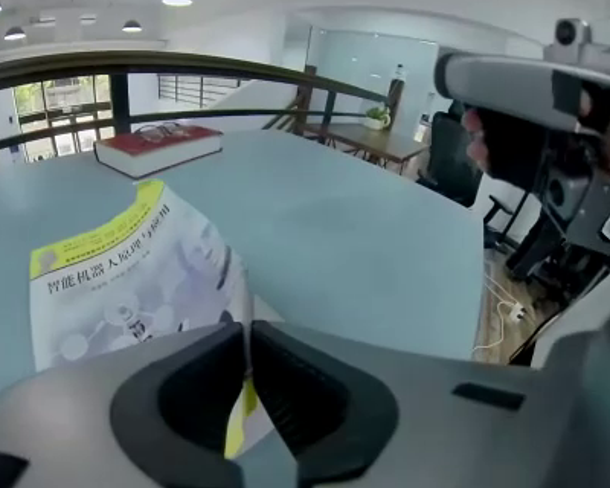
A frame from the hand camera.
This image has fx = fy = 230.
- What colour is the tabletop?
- The tabletop is light blue.
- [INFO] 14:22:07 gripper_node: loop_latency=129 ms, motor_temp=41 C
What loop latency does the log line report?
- 129 ms
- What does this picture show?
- A robotic gripper is holding a book with Chinese text on its cover above a light blue table, with a thick red book, a railing and an office area behind it.
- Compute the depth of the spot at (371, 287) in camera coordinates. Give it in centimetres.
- about 28.3 centimeters
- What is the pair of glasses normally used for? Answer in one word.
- Seeing
